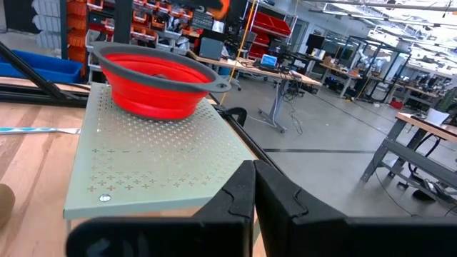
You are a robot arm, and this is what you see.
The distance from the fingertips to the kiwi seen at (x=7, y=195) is 14.9 inches.
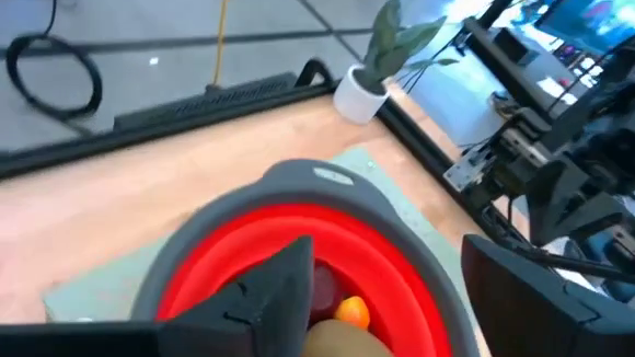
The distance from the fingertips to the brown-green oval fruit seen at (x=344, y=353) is 5.3 inches.
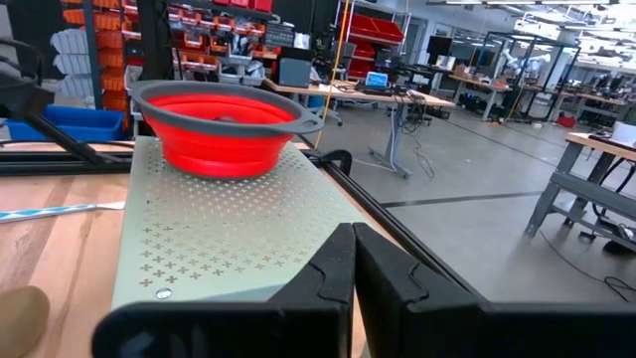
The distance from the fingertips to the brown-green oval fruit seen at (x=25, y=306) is 14.6 inches.
